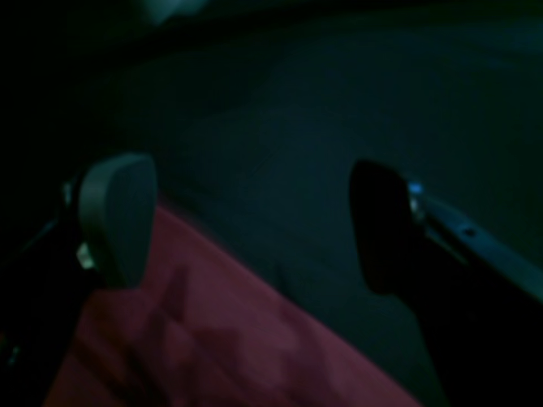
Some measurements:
Given 7 in, is the surface at <75, 31> nearer the camera than that? Yes or no?
Answer: No
What is the Euclidean distance between the surface at <344, 241> and the surface at <181, 362>, in inches?
Answer: 7 in
How much distance separates the camera from the surface at <181, 362>, in inches?
Answer: 10 in
17 in: is the surface at <344, 241> farther than that from the camera? Yes or no?
Answer: No
What's the z-distance of the surface at <153, 352> from the camera, in inches?
Answer: 10 in
Estimate how far from the lens the surface at <340, 361> is. Answer in inches.
Answer: 10 in
Where along the depth axis is the surface at <440, 76>, counting from the camera, in inches?
Answer: 13 in
